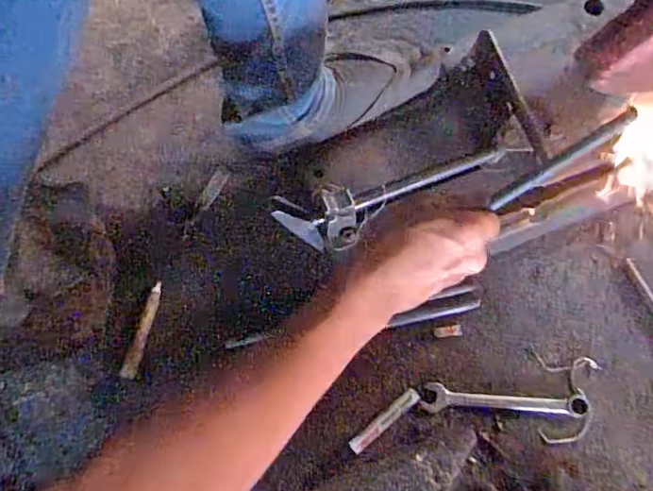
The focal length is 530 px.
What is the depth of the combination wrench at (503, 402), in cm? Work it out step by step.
Opposite edges: (421, 399), (589, 405)
Physical size across the line of sight ≈ 20.1 cm
Size in pixels = √((589 − 421)² + (405 − 399)²) = 168 px
Distance = focal length × physical size / size in pixels = 530 × 20.1 / 168 = 63.4 cm
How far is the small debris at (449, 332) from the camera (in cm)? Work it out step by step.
Opposite edges: (433, 333), (462, 330)
Physical size across the line of sight ≈ 3.6 cm
Size in pixels = √((462 − 433)² + (333 − 330)²) = 29 px
Distance = focal length × physical size / size in pixels = 530 × 3.6 / 29 = 65.8 cm
